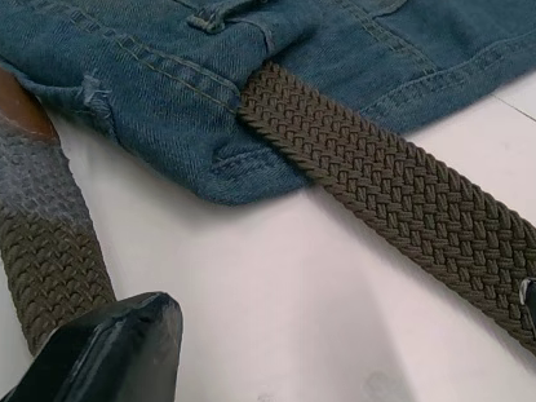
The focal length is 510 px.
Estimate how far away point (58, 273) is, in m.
0.139
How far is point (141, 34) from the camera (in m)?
0.208
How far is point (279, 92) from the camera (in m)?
0.197
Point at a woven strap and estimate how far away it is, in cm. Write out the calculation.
Location: (441, 221)
Edges: (395, 246), (452, 170)
Size in pixels = sqrt((452 - 395)^2 + (246 - 170)^2) = 95 px
True size ≈ 3.4 cm
Distance from the camera = focal length * true size / size in pixels = 510 * 3.4 / 95 = 18.3 cm
